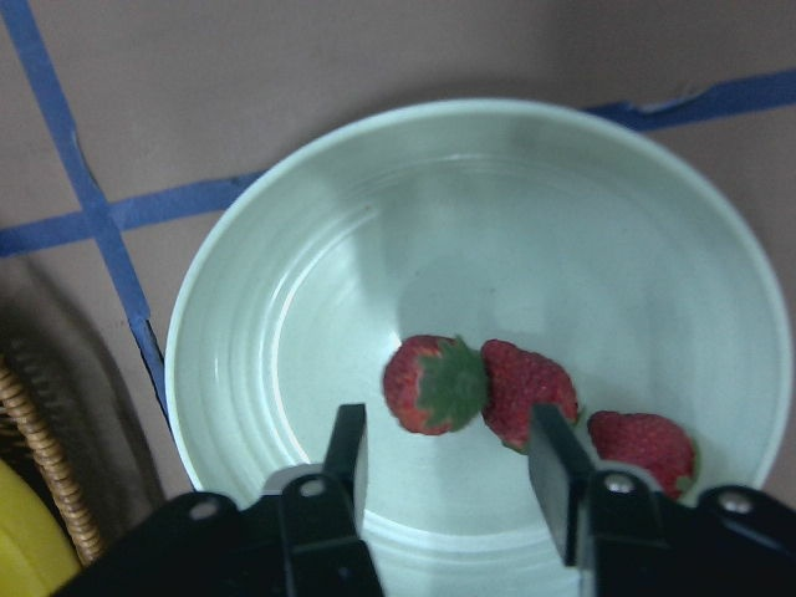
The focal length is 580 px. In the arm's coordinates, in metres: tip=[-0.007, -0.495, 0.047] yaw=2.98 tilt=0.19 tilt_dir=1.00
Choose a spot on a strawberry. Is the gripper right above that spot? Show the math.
Strawberry: at (435, 378)
Going straight down, the gripper lands at: (451, 397)
Offset right in the image ≈ -0.005 m
Offset up in the image ≈ 0.005 m
Image right, in the arm's axes = (cos(yaw), sin(yaw)) = (cos(2.98), sin(2.98)) = (-0.987, 0.161)
Image up, in the arm's axes = (-sin(yaw), cos(yaw)) = (-0.161, -0.987)
Move = offset right * image right + offset up * image up = -0.005 * (-0.987, 0.161) + 0.005 * (-0.161, -0.987) = (0.004, -0.006) m
Target = tip + move = (-0.007, -0.495) + (0.004, -0.006) = (-0.003, -0.501) m
Distance to move = sqrt(0.004^2 + (-0.006)^2) = 0.007 m
Lined up (within 0.02 m)? 0.007 < 0.02, so yes
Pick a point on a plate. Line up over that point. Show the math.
Plate: at (531, 224)
Going straight down, the gripper lands at: (451, 397)
Offset right in the image ≈ 0.024 m
Offset up in the image ≈ 0.048 m
Image right, in the arm's axes = (cos(yaw), sin(yaw)) = (cos(2.98), sin(2.98)) = (-0.987, 0.161)
Image up, in the arm's axes = (-sin(yaw), cos(yaw)) = (-0.161, -0.987)
Move = offset right * image right + offset up * image up = 0.024 * (-0.987, 0.161) + 0.048 * (-0.161, -0.987) = (-0.031, -0.044) m
Target = tip + move = (-0.007, -0.495) + (-0.031, -0.044) = (-0.038, -0.539) m
Distance to move = sqrt((-0.031)^2 + (-0.044)^2) = 0.054 m
Lined up before the move (within 0.02 m)? 0.054 >= 0.02, so no
